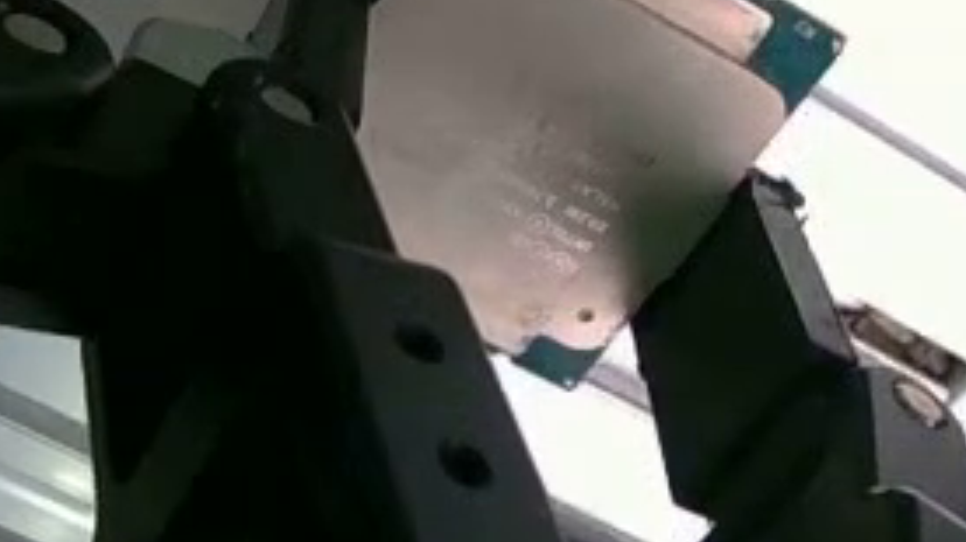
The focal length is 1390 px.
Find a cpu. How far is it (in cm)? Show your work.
Location: (568, 113)
Endpoints: (372, 10), (712, 219)
Span in pixels = √((712 - 372)² + (219 - 10)²) = 399 px
Actual span ≈ 4.2 cm
Depth = focal length · actual span / span in pixels = 1390 · 4.2 / 399 = 14.6 cm
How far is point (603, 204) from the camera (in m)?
0.144
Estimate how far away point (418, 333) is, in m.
0.087
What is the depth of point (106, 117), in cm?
10.9
